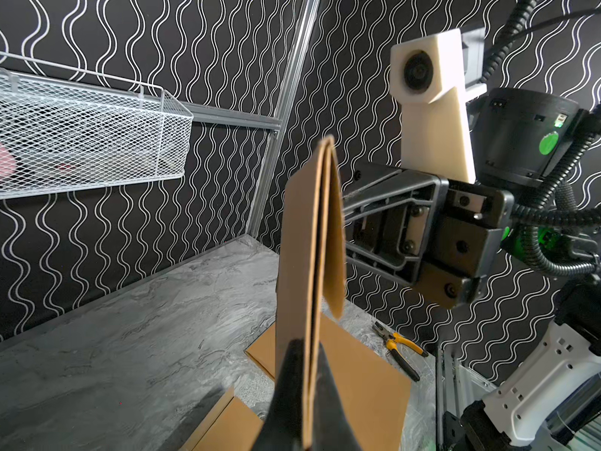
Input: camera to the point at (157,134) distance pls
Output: 38.6 cm.
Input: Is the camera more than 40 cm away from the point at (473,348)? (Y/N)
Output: Y.
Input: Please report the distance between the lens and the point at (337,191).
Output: 7.7 cm.
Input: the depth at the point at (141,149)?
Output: 37.8 cm.
